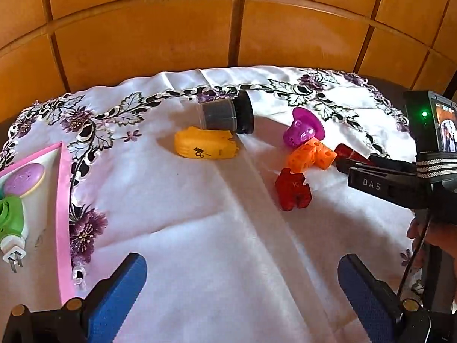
1. width of the red block at (292, 190)? No need to be exact.
about 4 centimeters
2. Of the pink-rimmed tray at (65, 210) and the black-capped jar at (227, 114), which sits deeper in the scene?
the black-capped jar
